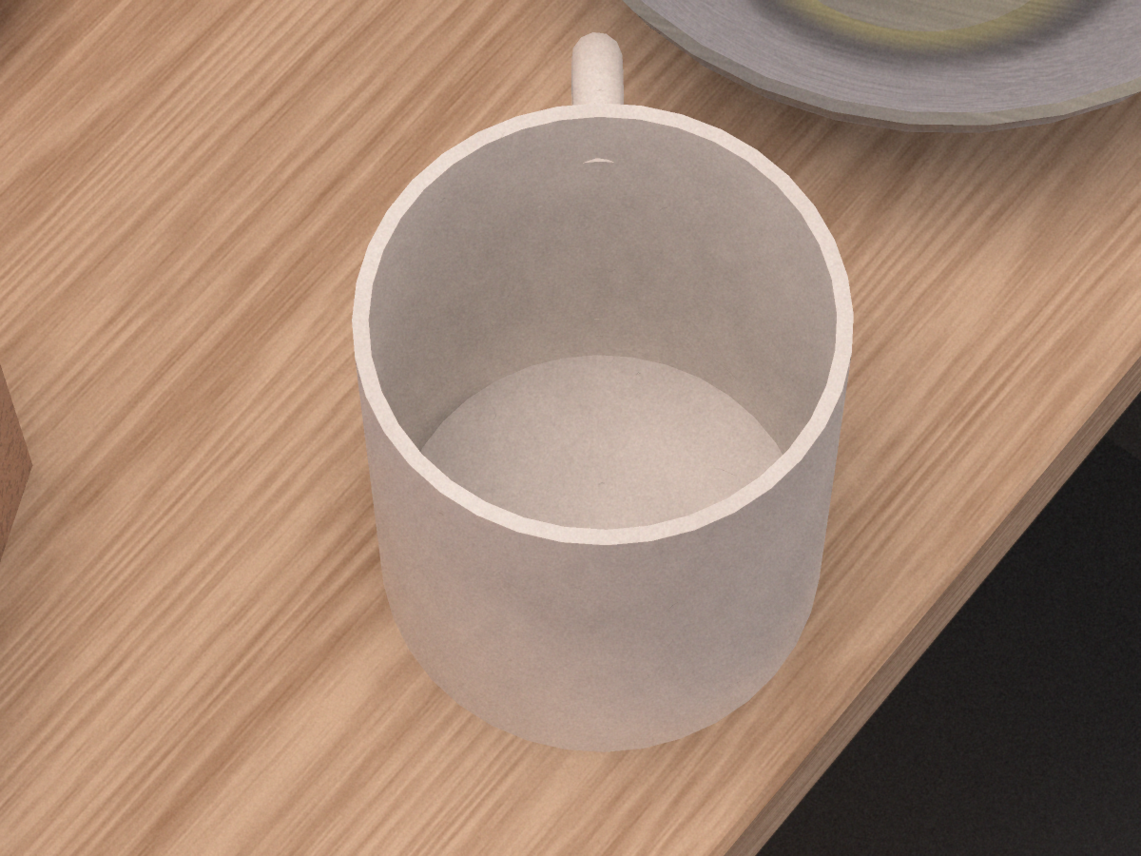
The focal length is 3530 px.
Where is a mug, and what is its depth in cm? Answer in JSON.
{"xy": [603, 398], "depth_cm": 73.7}
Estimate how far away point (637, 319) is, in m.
0.726
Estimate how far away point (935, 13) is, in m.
0.779
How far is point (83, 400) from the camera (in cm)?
74.2
